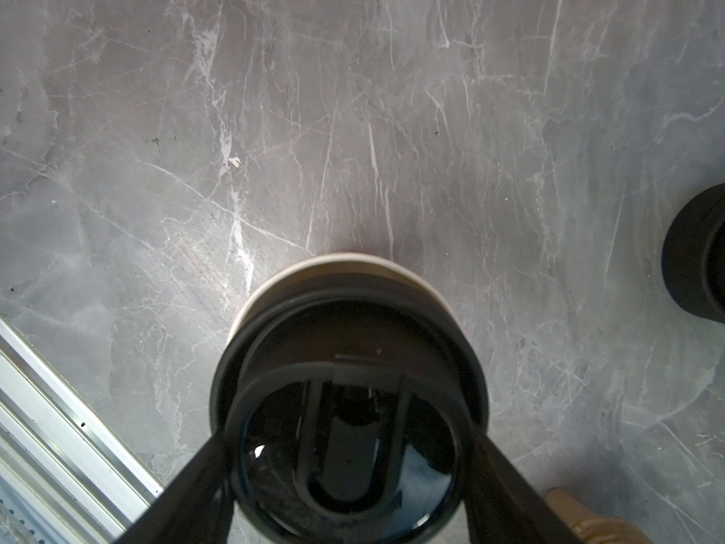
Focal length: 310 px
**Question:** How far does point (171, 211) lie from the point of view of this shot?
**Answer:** 7.9 inches

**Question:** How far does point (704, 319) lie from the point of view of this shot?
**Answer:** 9.1 inches

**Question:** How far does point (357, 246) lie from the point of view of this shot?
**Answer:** 8.3 inches

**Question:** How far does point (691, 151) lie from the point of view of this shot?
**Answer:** 8.3 inches

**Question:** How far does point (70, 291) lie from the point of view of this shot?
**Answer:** 8.1 inches

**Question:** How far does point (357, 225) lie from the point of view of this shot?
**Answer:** 8.2 inches

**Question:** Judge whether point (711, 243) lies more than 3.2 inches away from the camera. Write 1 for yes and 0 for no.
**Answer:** 1

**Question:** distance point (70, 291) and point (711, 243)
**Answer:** 16.5 inches

